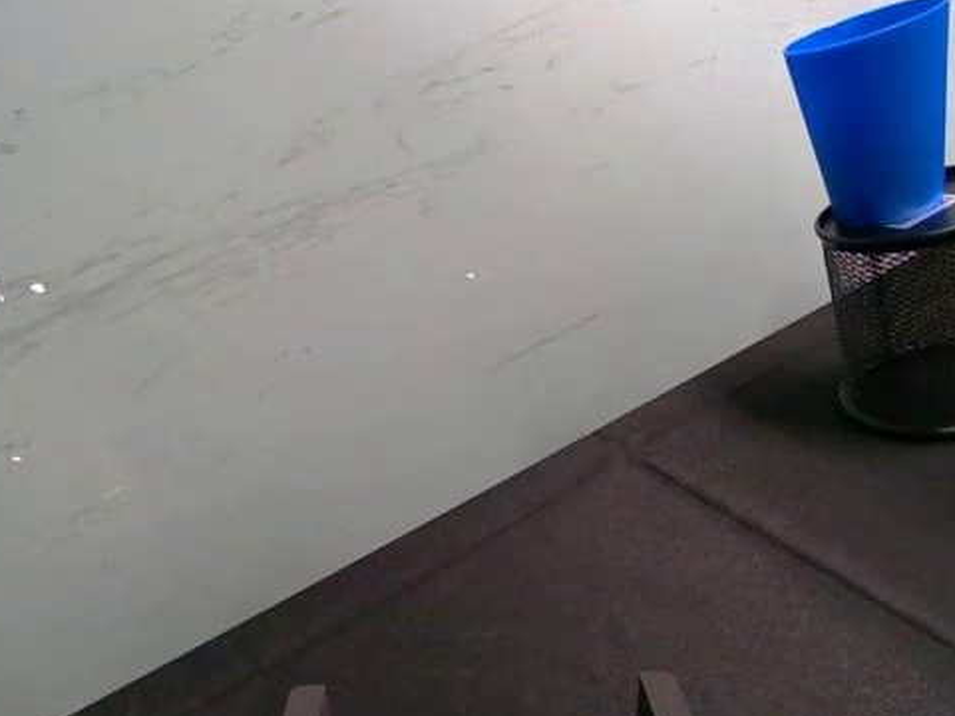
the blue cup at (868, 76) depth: 0.311 m
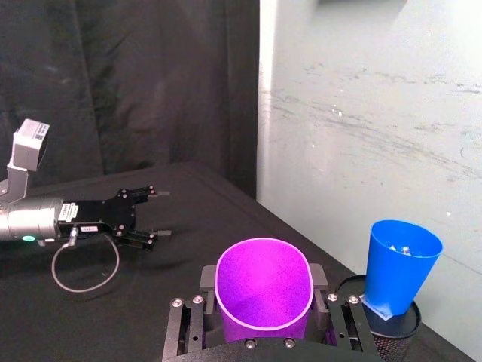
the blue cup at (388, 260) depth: 0.273 m
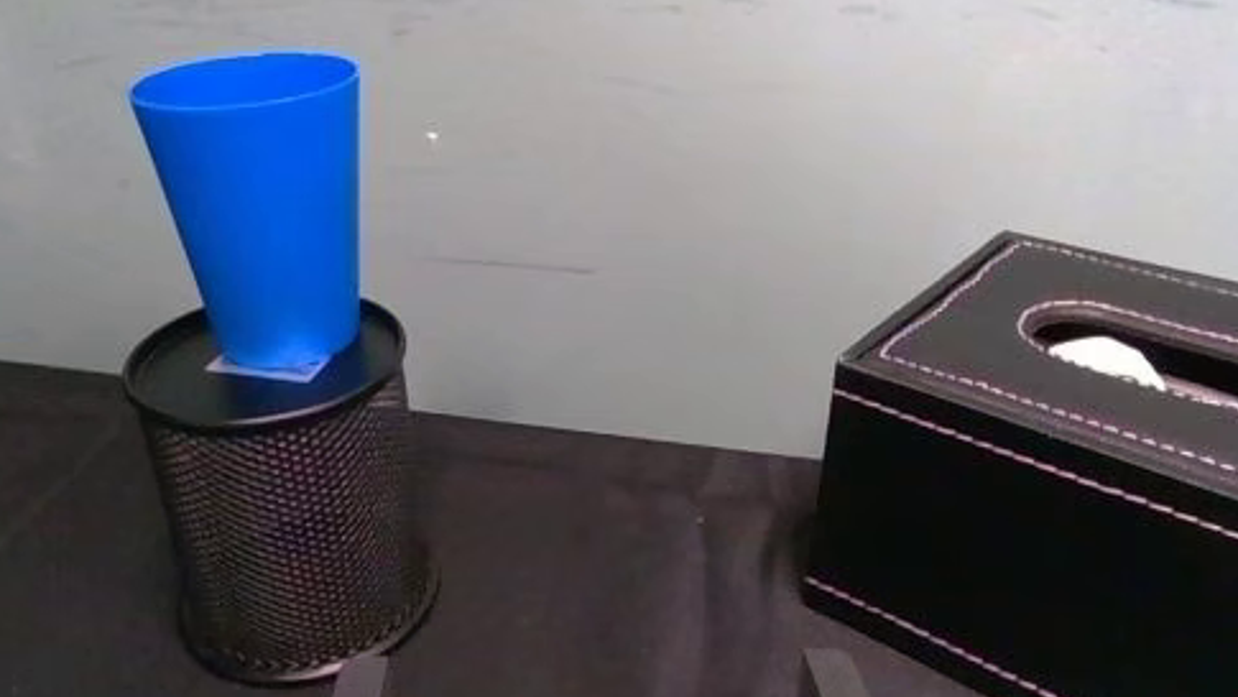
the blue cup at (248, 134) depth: 0.255 m
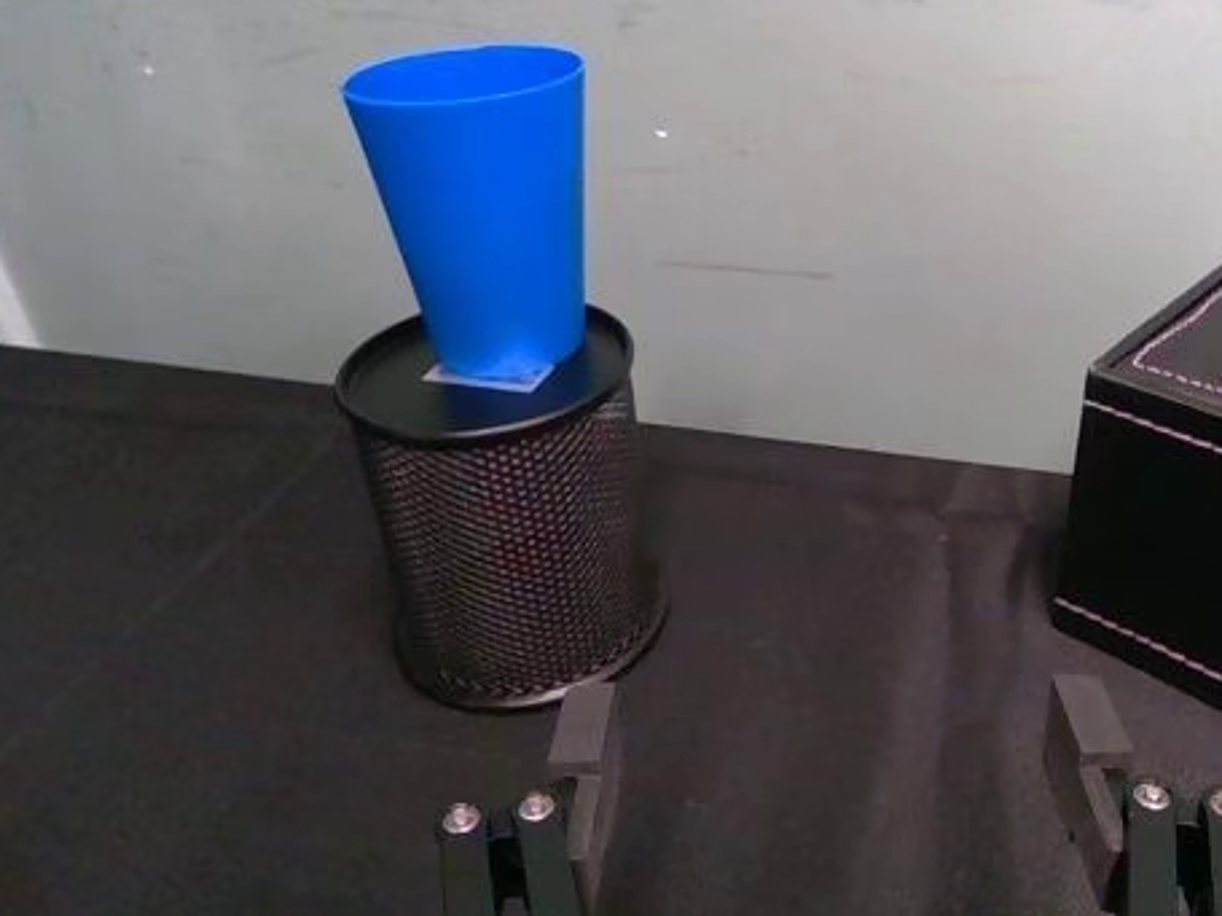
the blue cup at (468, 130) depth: 0.254 m
